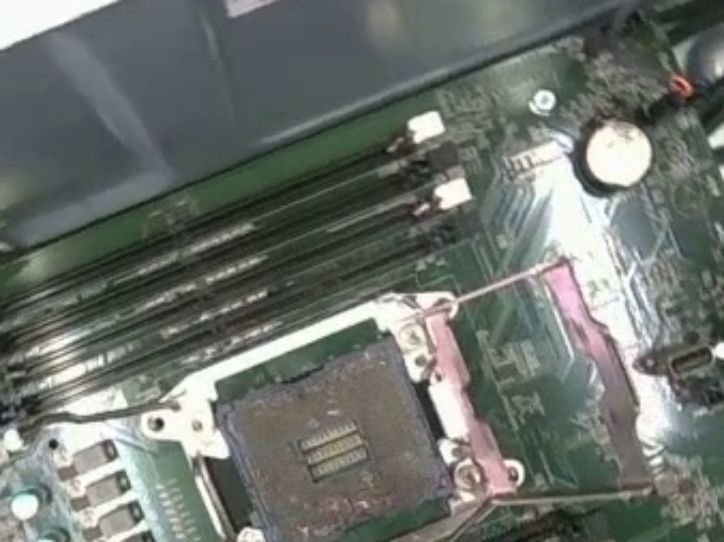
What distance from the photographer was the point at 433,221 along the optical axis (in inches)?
10.42

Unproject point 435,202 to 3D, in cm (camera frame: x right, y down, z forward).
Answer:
(2.1, -1.9, 25.4)

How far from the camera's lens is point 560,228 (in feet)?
0.882

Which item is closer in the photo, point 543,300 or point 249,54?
point 249,54

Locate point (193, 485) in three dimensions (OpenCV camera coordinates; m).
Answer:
(-0.052, 0.066, 0.253)

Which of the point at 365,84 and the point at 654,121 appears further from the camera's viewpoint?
the point at 654,121

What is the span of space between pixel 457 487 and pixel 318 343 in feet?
0.200

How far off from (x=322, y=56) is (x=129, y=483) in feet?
0.451

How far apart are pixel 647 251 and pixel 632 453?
0.207 ft

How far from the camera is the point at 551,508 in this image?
26.0cm

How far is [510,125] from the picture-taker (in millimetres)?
271

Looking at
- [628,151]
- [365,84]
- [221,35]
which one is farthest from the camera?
[628,151]

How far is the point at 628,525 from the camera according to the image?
26.2cm

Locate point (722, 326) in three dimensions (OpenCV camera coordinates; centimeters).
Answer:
(11.3, 1.8, 27.0)

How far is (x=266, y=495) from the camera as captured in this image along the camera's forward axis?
9.90 inches

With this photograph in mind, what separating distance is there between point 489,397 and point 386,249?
56 mm

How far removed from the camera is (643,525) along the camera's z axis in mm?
262

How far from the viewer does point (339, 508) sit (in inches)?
9.96

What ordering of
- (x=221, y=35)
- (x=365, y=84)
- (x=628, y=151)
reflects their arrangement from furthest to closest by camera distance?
(x=628, y=151) → (x=365, y=84) → (x=221, y=35)

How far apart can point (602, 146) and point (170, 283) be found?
137mm

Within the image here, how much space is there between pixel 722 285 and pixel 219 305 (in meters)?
0.157

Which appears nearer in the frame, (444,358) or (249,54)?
(249,54)

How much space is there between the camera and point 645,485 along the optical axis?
263 millimetres
